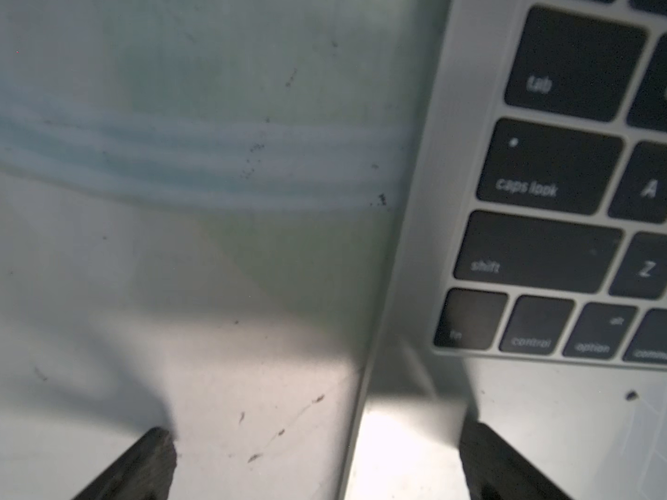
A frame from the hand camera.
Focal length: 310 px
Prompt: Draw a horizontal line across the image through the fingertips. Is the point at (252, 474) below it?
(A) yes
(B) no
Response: A

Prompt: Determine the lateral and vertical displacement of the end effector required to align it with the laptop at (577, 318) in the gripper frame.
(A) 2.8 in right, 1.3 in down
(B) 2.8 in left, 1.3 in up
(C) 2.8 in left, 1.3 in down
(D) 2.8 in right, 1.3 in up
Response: D

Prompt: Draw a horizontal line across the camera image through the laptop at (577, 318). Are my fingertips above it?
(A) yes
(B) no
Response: B

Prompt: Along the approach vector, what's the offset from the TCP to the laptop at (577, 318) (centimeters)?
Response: 0.7 cm

